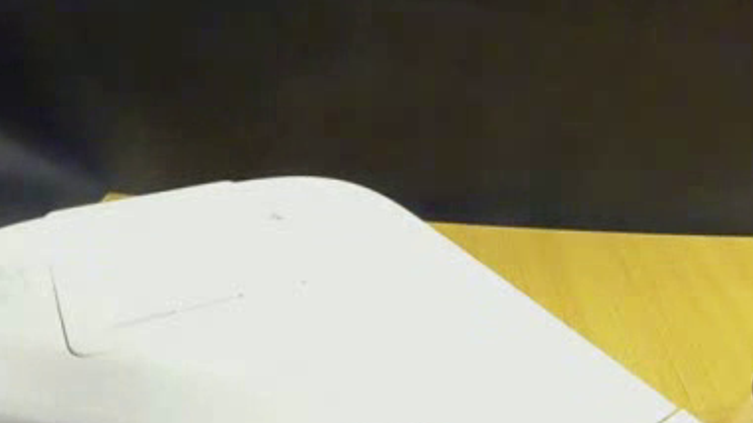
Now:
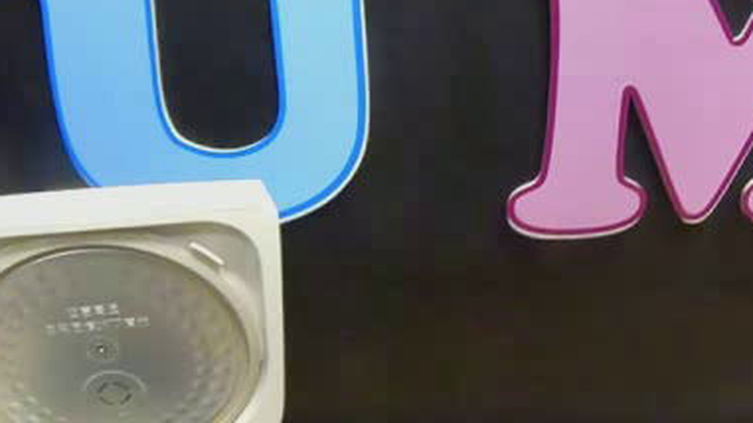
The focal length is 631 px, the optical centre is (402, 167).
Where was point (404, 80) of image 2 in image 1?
out of view
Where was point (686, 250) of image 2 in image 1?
[751, 7]
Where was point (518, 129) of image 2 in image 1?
out of view
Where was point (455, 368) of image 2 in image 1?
[499, 121]
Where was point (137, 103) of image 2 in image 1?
out of view
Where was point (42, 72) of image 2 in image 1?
out of view
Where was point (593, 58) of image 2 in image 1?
out of view
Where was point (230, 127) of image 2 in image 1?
out of view
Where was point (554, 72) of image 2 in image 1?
out of view
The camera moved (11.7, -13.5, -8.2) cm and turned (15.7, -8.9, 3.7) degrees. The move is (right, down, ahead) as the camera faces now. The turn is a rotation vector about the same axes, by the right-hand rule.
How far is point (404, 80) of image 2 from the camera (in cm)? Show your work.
Match in image 1: out of view, so can't triangulate
Estimated depth ≈ 49.4 cm
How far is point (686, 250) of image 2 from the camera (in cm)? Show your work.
Match in image 1: (751, 7)
Lens distortion: too large to triangulate
Estimated depth ≈ 52.9 cm
